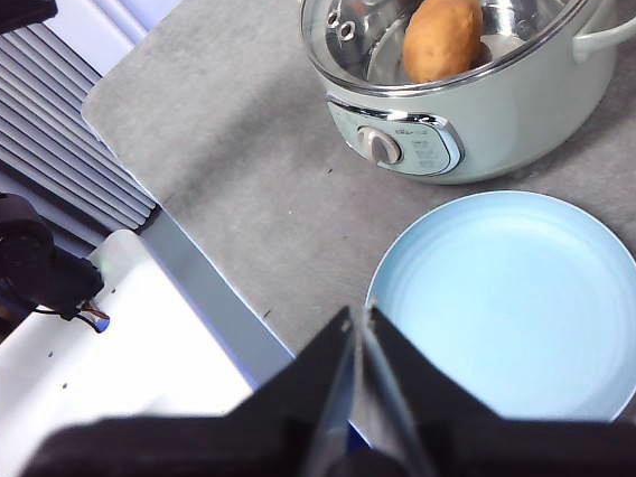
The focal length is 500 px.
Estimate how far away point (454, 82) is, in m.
0.33
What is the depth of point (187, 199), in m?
0.59
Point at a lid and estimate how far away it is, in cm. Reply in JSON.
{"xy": [362, 1], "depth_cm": 46.8}
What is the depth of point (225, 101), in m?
0.65
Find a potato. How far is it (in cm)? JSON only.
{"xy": [441, 46], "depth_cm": 40.9}
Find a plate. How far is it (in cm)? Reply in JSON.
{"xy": [511, 287], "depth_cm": 38.8}
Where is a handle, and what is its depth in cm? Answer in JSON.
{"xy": [586, 44], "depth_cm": 33.1}
